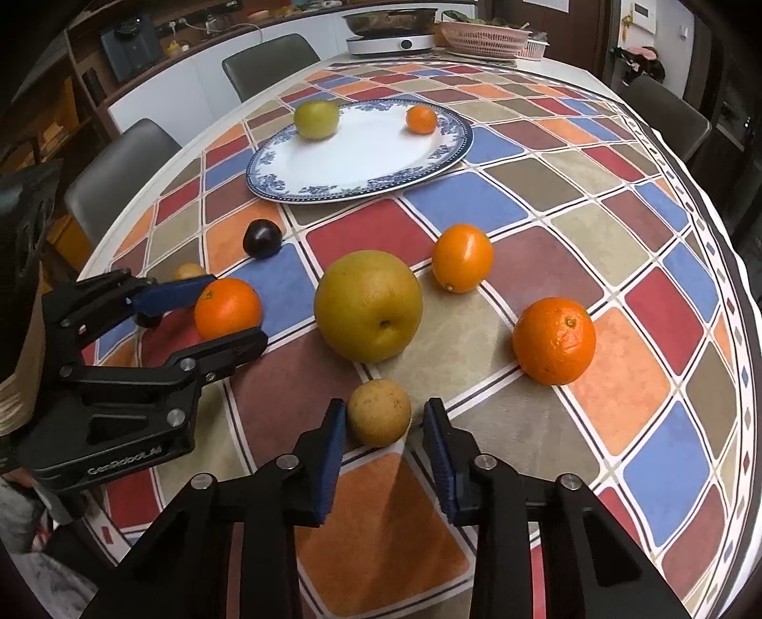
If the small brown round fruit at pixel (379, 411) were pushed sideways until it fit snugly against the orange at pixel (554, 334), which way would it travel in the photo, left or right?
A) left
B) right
B
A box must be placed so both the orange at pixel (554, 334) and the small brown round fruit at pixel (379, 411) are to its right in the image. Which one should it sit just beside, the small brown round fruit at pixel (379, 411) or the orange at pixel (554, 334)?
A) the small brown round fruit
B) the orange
A
